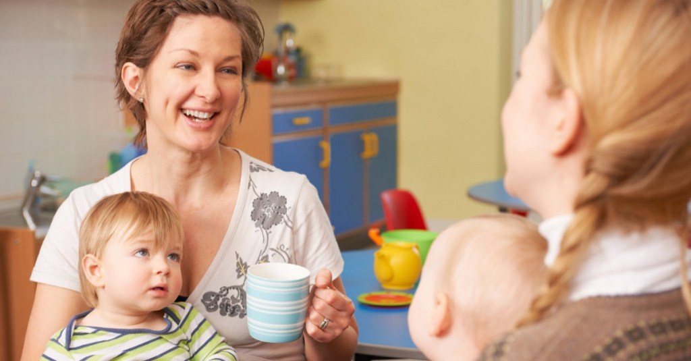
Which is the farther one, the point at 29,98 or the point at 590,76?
the point at 29,98

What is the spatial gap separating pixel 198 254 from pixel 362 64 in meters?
4.55

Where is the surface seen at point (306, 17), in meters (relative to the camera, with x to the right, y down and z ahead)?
(-0.29, -1.21, 6.23)

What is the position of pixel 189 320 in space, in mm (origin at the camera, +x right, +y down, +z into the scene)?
(-290, 261, 1566)

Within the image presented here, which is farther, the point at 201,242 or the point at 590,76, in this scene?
the point at 201,242

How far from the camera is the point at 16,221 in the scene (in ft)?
10.5

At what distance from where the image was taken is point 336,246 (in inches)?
69.6

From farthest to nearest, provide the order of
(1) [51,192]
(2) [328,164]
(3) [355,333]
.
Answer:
(2) [328,164] > (1) [51,192] > (3) [355,333]

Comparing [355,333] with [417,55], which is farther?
[417,55]

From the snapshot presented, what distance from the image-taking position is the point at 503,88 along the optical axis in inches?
228

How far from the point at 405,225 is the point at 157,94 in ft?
5.06

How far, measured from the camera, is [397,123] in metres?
6.04

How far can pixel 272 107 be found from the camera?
477 cm

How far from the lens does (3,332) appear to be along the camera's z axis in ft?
10.2

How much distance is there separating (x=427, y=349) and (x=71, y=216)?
2.98ft

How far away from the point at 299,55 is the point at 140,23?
14.5 ft

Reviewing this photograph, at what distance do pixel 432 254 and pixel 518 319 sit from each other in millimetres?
216

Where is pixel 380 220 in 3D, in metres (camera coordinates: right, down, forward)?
(0.25, 0.29, 5.95)

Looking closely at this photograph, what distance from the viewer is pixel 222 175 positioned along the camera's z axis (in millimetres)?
1769

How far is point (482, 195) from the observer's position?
3.31m

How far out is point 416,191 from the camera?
20.0ft

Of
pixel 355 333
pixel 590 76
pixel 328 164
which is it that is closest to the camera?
pixel 590 76

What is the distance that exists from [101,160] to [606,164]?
3690 millimetres
